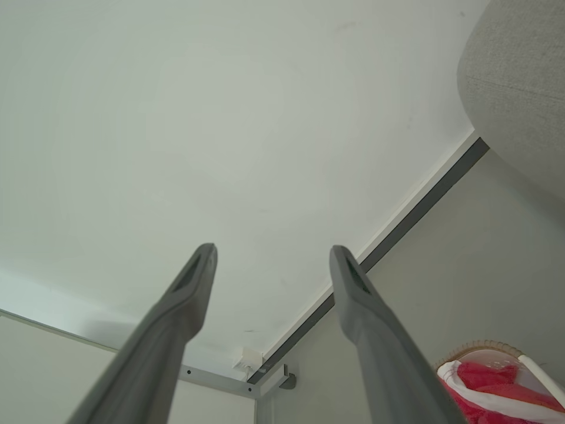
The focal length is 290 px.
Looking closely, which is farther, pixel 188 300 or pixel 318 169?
pixel 318 169

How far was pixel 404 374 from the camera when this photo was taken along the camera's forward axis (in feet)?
0.202

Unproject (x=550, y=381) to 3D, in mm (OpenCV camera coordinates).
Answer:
(269, 169, 267)

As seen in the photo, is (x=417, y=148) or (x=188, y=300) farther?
(x=417, y=148)

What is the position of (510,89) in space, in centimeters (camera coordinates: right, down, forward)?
(22.2, -12.0, 28.6)

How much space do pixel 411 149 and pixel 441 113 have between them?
93mm

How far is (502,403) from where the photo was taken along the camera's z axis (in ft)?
1.028

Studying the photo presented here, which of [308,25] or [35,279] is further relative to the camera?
[35,279]

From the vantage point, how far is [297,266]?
0.857 meters

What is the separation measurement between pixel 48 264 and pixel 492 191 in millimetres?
1200

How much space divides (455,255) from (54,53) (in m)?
0.928

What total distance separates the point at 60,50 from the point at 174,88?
0.225 m

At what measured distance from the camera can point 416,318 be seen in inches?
25.23

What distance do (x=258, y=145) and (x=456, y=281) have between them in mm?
521

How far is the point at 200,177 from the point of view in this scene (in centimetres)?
70.9

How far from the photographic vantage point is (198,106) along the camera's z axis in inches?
24.67

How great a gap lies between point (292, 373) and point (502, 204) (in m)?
0.810

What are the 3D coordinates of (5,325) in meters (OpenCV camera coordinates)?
(-0.771, 0.311, 0.731)

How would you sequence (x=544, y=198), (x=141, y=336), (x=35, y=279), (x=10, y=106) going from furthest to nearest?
(x=35, y=279) → (x=10, y=106) → (x=544, y=198) → (x=141, y=336)

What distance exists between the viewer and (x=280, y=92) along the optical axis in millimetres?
615

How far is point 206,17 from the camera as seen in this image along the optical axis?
0.547 m

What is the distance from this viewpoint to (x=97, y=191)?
2.368 ft

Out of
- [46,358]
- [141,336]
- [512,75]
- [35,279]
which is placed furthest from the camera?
[35,279]
